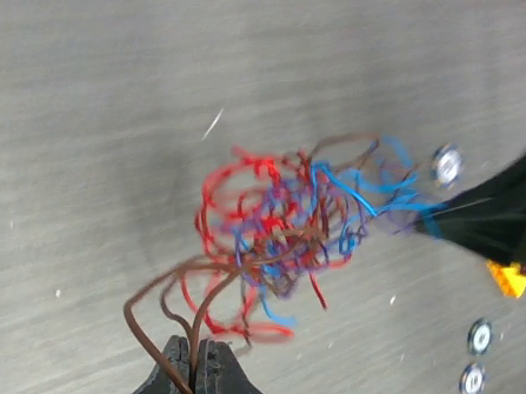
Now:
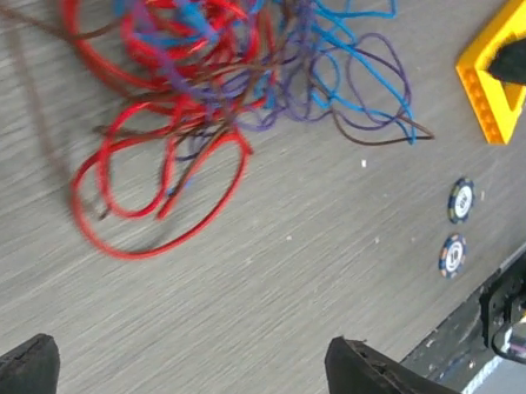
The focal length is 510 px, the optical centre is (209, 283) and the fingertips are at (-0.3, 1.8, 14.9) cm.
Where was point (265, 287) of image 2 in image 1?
[310, 377]
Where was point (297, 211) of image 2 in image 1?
[338, 326]
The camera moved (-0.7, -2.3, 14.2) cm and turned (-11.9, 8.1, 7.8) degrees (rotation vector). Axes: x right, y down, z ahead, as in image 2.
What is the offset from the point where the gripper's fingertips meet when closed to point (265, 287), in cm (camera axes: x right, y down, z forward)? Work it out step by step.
Same point in image 1: (310, 377)
Lens distortion: small
Corrected for the turn = (310, 377) rotated by (11.9, -8.1, -7.8) degrees = (240, 260)
Shift in y = 260 − 287 = -27 px
Pixels from centre = 260 − 283 = -23 px
Depth = (focal length × move down − pixels from centre × move ahead) / shift = (510 × (-2.3) − (-23) × 14.2) / (-27) = (-1173 − (-326.6)) / (-27) = -846.4 / (-27) = 31.3 cm
Right of the camera = (x − centre x) × depth / focal length = (265 − 209) × 31.3 / 510 = 3.4 cm
Down from the camera = (y − centre y) × depth / focal length = (287 − 283) × 31.3 / 510 = 0.2 cm
From the fingertips = (right, down, depth) − fingertips = (3.4, 0.2, 31.3) − (-0.3, 1.8, 14.9) = (3.7, -1.6, 16.4) cm
If I closed now, would that point be between the fingertips? no
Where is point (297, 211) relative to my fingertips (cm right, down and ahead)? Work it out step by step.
Same point in image 1: (338, 326)
Lens distortion: small
Corrected for the turn = (338, 326) rotated by (11.9, -8.1, -7.8) degrees = (261, 207)
Shift in x = 261 − 297 = -36 px
Pixels from centre = 261 − 209 = 52 px
Depth = (focal length × move right − pixels from centre × move ahead) / shift = (510 × (-0.7) − 52 × 14.2) / (-36) = (-357 − 738.4) / (-36) = -1095.4 / (-36) = 30.4 cm
Right of the camera = (x − centre x) × depth / focal length = (297 − 209) × 30.4 / 510 = 5.2 cm
Down from the camera = (y − centre y) × depth / focal length = (211 − 283) × 30.4 / 510 = -4.3 cm
From the fingertips = (right, down, depth) − fingertips = (5.2, -4.3, 30.4) − (-0.3, 1.8, 14.9) = (5.5, -6.1, 15.5) cm
If I closed now, would that point be between the fingertips? no
